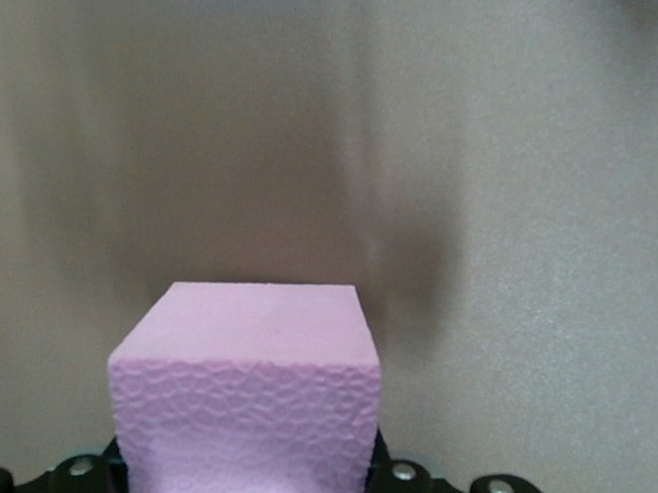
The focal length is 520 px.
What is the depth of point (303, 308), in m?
0.14
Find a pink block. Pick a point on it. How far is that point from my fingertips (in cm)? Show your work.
Where the fingertips would meet: pixel (257, 439), depth ~ 16.4 cm
Pink block: pixel (245, 385), depth ~ 11.3 cm
Forward = object depth - fingertip depth = 11.3 - 16.4 = -5.1 cm
Right of the fingertips ~ 0.1 cm
Down from the fingertips ~ -3.1 cm
Straight-line distance = sqrt(forward**2 + right**2 + down**2) = sqrt((-5.1)**2 + 0.1**2 + (-3.1)**2) = 6.0 cm
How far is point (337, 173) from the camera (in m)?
0.16
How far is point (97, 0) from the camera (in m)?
0.16
